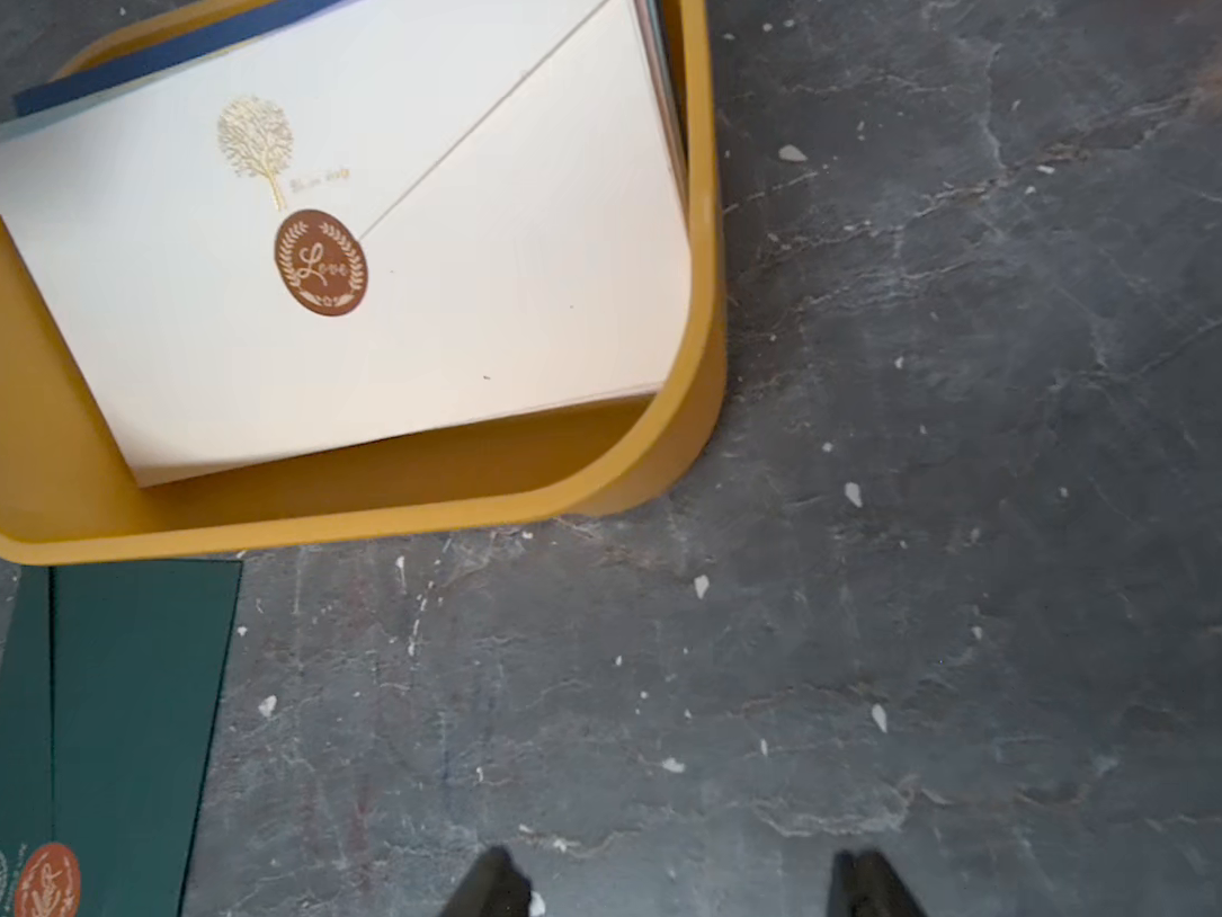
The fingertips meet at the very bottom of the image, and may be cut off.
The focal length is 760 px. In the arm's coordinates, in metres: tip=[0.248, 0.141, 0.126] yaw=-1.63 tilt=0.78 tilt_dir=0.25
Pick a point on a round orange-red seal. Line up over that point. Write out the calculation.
Round orange-red seal: at (48, 887)
Spot straight below the gripper: (819, 771)
Offset right in the picture ≈ -0.267 m
Offset up in the picture ≈ -0.046 m
Picture right, in the arm's axes = (cos(yaw), sin(yaw)) = (cos(-1.63), sin(-1.63)) = (-0.059, -0.998)
Picture up, in the arm's axes = (-sin(yaw), cos(yaw)) = (0.998, -0.059)
Move = offset right × picture right + offset up × picture up = -0.267 × (-0.059, -0.998) + (-0.046) × (0.998, -0.059) = (-0.030, 0.269) m
Goal = tip + move = (0.248, 0.141) + (-0.030, 0.269) = (0.218, 0.410) m
Distance to move = √((-0.030)² + 0.269²) = 0.271 m
Lined up before moving (within 0.02 m)? 0.271 ≥ 0.02, so no
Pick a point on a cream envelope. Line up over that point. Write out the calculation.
Cream envelope: at (349, 234)
Spot straight below the gripper: (819, 771)
Offset right in the picture ≈ -0.116 m
Offset up in the picture ≈ 0.132 m
Picture right, in the arm's axes = (cos(yaw), sin(yaw)) = (cos(-1.63), sin(-1.63)) = (-0.059, -0.998)
Picture up, in the arm's axes = (-sin(yaw), cos(yaw)) = (0.998, -0.059)
Move = offset right × picture right + offset up × picture up = -0.116 × (-0.059, -0.998) + 0.132 × (0.998, -0.059) = (0.139, 0.108) m
Goal = tip + move = (0.248, 0.141) + (0.139, 0.108) = (0.387, 0.249) m
Distance to move = √(0.139² + 0.108²) = 0.176 m
Lined up before moving (within 0.02 m)? 0.176 ≥ 0.02, so no
